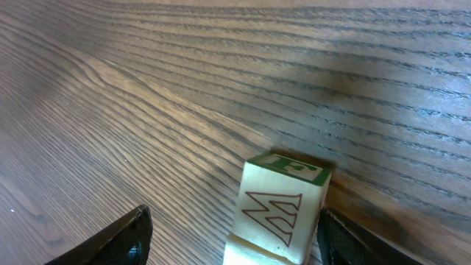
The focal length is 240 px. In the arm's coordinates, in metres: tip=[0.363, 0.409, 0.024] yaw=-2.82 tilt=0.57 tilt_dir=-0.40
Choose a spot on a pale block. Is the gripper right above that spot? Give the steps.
Pale block: pixel (285, 183)
Spot straight below the gripper: (232, 219)
Gap right in the image: about 0.020 m
Gap up in the image: about 0.016 m
Image right, in the arm's axes = (cos(yaw), sin(yaw)) = (cos(-2.82), sin(-2.82)) = (-0.949, -0.316)
Image up, in the arm's axes = (-sin(yaw), cos(yaw)) = (0.316, -0.949)
Move = gap right * image right + gap up * image up = 0.020 * (-0.949, -0.316) + 0.016 * (0.316, -0.949) = (-0.014, -0.022) m
Target = tip + move = (0.363, 0.409) + (-0.014, -0.022) = (0.349, 0.387) m
Distance to move = sqrt((-0.014)^2 + (-0.022)^2) = 0.026 m
Lined up (within 0.02 m)? 0.026 >= 0.02, so no
